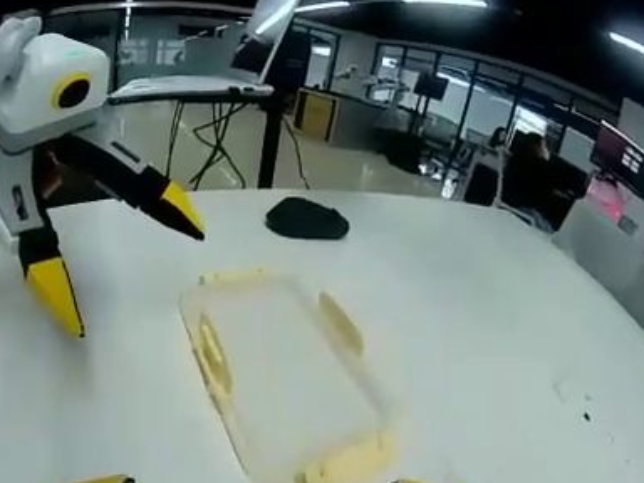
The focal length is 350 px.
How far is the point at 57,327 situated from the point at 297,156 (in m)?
3.43

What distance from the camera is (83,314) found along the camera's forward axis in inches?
8.92

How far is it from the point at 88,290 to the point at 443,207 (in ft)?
2.17

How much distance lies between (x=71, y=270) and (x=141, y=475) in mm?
218

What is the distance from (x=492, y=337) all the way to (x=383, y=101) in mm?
5006

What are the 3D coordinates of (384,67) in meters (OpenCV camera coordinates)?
(1.103, -2.811, 5.149)

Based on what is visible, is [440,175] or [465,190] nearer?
[465,190]

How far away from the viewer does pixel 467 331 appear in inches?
13.16

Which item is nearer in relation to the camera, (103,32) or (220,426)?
(220,426)

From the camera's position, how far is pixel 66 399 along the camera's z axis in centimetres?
15.9

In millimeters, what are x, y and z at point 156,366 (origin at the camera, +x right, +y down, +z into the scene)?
(-109, 82, 205)

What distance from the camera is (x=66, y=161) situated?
0.21m

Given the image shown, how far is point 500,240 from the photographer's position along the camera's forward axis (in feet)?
2.12

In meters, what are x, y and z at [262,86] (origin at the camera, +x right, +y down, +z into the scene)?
(-0.089, -0.271, 0.562)

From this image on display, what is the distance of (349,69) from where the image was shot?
5.08 meters

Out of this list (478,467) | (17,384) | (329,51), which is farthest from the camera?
(329,51)

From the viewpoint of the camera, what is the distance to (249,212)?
1.485ft

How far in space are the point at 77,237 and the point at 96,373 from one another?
8.04 inches

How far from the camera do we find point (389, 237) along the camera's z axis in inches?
19.13

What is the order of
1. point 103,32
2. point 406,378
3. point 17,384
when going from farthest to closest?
1. point 103,32
2. point 406,378
3. point 17,384

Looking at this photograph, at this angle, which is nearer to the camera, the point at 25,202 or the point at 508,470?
the point at 25,202

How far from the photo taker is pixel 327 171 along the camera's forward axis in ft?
11.03

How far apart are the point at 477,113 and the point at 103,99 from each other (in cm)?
516.8
